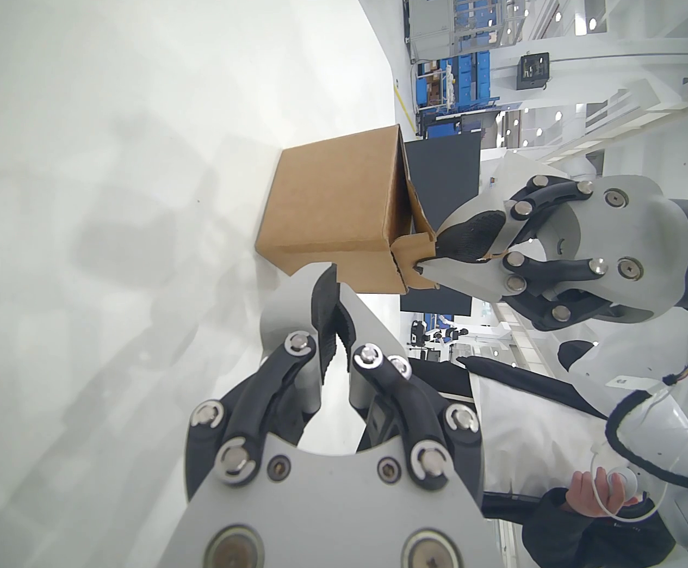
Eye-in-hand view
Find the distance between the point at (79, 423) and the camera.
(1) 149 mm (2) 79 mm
(2) 79 mm

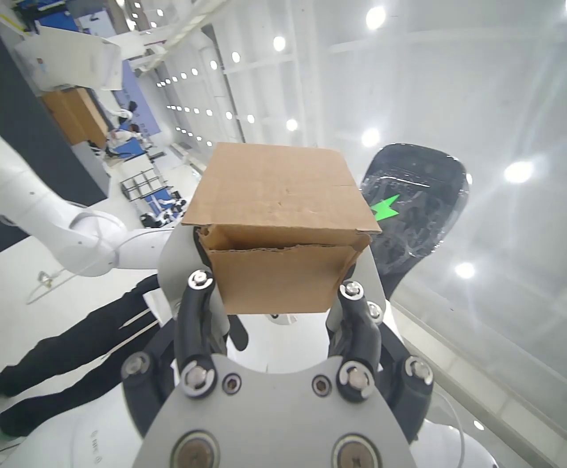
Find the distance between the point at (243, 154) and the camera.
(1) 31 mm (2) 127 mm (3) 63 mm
(2) 127 mm

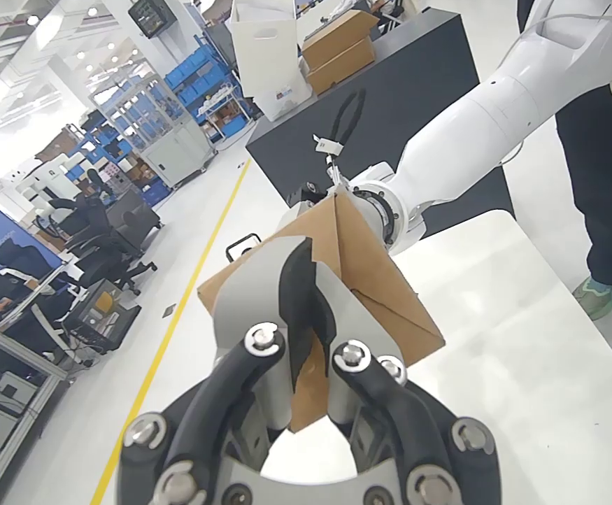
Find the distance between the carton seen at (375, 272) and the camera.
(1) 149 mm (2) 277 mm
(1) 149 mm

